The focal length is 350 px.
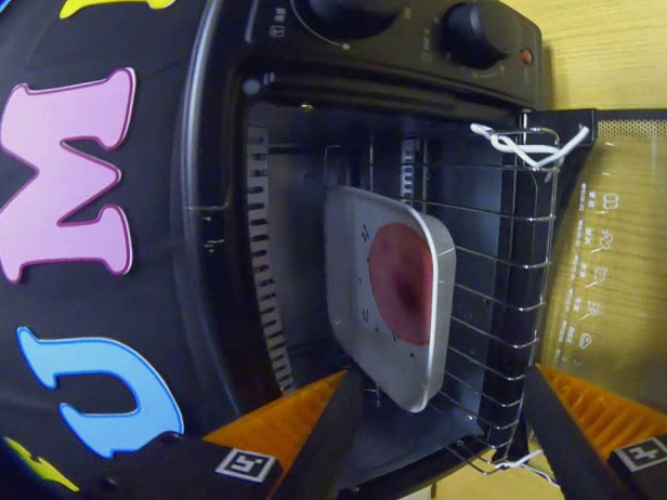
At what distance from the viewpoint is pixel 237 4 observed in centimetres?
9.0

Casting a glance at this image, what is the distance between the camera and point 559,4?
14.2 centimetres

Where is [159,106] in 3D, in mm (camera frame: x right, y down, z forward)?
(-304, -248, 485)

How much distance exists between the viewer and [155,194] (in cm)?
52.0

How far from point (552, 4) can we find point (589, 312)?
238 mm

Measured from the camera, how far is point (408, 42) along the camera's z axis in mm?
113

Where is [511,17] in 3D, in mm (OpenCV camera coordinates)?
(72, -125, 115)

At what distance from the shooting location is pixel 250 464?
76 mm

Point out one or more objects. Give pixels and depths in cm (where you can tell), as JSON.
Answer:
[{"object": "grey square tray", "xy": [356, 347]}, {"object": "wire rack", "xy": [502, 293]}, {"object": "black toaster oven", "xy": [389, 34], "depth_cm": 11.0}]

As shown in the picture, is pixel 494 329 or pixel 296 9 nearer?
pixel 296 9

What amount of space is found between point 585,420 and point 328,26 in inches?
6.85

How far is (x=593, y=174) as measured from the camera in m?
0.154

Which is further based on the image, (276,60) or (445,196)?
(445,196)

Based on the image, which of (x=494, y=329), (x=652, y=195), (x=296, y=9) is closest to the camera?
(x=296, y=9)

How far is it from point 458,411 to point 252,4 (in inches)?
12.33

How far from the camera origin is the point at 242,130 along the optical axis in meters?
0.108

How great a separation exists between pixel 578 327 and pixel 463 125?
0.513 feet

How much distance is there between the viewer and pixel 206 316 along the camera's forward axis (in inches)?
4.66
